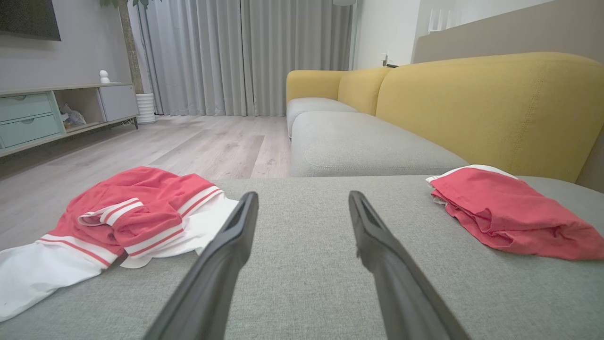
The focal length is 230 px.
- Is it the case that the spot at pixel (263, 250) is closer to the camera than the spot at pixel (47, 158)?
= yes
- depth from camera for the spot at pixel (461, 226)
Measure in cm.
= 31
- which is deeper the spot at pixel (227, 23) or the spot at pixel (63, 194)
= spot at pixel (227, 23)
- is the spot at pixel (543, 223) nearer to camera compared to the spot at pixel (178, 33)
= yes
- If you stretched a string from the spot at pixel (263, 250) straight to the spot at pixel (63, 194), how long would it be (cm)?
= 151
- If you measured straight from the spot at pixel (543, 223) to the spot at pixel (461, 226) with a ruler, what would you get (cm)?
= 8
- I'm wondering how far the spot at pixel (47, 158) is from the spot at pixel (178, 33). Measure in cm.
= 246
